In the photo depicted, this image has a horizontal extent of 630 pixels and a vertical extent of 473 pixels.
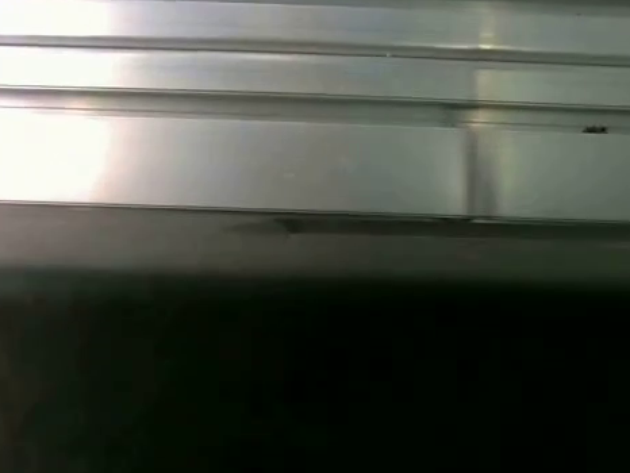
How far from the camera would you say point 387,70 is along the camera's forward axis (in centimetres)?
18.9

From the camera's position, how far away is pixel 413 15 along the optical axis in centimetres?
18.7

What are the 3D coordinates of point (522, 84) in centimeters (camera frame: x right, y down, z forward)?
(7.3, -5.4, 19.3)

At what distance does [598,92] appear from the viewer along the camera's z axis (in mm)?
194

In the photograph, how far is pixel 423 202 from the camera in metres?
0.205

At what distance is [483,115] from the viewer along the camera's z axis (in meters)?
0.196

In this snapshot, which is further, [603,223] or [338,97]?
[603,223]

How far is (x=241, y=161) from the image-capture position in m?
0.192

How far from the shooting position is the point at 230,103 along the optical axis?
190 mm

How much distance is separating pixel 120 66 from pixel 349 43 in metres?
0.080

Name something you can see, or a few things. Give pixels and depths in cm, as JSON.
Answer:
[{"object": "slatted table", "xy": [284, 41], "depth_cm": 18.6}]

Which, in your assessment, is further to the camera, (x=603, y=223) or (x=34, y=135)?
(x=603, y=223)

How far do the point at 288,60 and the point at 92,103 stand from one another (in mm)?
71

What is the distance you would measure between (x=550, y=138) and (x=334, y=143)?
3.08 inches

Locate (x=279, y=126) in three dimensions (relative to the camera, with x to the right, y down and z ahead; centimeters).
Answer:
(-1.3, -3.9, 19.1)

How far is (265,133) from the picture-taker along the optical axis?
7.50 inches

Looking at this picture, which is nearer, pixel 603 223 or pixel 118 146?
pixel 118 146

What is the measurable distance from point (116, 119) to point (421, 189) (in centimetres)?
11.4
